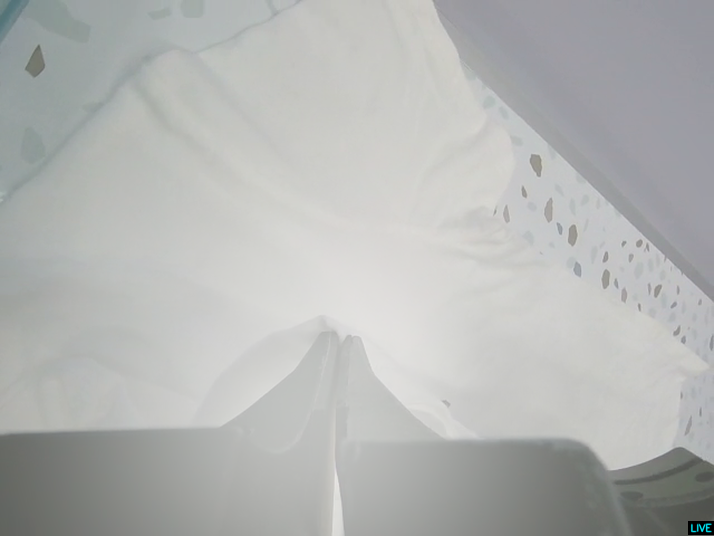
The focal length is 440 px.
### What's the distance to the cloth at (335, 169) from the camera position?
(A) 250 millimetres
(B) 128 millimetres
A

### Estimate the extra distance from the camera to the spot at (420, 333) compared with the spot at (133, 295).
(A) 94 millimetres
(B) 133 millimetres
A

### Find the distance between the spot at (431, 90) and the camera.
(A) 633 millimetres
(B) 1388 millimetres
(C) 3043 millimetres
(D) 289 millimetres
D

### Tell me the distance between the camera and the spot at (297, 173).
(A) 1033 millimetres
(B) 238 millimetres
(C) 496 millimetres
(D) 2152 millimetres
B

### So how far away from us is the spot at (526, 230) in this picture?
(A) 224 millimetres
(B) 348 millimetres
B

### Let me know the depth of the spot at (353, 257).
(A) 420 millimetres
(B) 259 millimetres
B

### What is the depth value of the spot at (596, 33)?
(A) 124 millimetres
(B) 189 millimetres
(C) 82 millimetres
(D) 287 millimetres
D

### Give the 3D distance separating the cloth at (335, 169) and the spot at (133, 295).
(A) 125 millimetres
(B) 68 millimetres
A

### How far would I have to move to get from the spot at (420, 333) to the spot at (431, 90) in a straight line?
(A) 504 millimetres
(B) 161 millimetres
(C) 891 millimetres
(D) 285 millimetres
B

